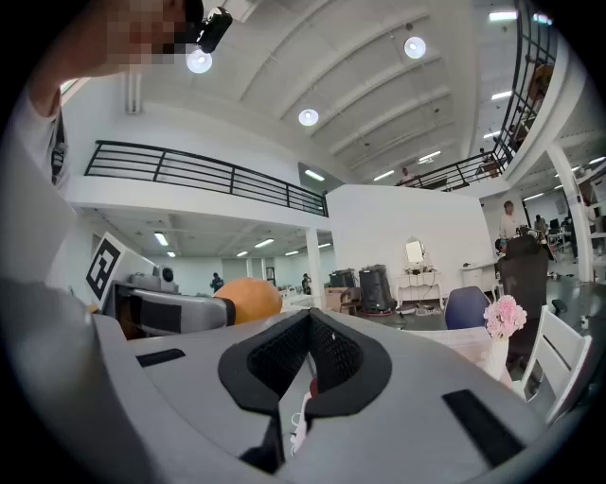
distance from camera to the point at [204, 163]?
About 7.5 feet from the camera.
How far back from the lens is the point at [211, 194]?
Depth: 7.1 feet.
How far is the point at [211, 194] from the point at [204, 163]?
Roughly 2.7 feet in a straight line.
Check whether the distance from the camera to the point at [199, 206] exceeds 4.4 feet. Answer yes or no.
yes
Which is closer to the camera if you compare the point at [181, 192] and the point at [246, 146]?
It's the point at [181, 192].
